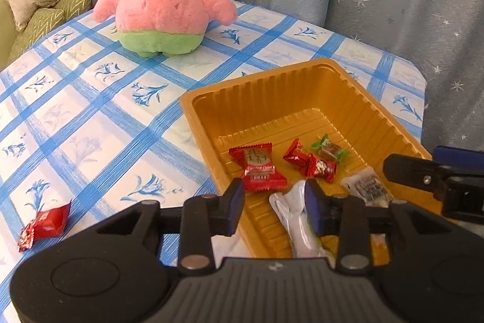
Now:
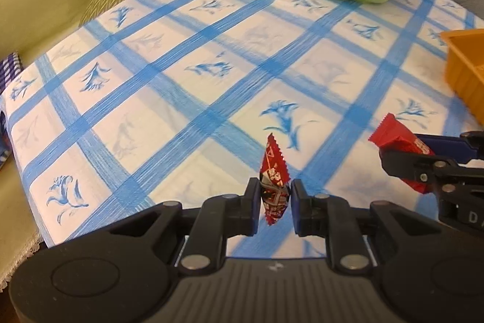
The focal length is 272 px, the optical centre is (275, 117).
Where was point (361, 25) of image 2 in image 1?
[145, 87]
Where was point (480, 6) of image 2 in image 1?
[365, 24]
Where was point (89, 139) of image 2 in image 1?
out of view
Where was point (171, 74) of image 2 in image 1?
out of view
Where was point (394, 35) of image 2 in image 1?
[178, 94]
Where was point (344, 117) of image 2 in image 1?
[77, 197]
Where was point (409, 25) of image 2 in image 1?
[211, 75]
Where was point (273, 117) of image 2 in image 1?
[33, 195]
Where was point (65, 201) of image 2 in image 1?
out of view
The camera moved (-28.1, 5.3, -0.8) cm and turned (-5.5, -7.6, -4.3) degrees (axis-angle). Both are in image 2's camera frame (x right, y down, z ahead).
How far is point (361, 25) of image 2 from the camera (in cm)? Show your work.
Match in image 1: (145, 87)
Lens distortion: too large to triangulate
Estimated depth ≈ 40.8 cm
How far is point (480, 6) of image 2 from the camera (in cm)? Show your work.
Match in image 1: (365, 24)
Lens distortion: too large to triangulate
Estimated depth ≈ 56.7 cm
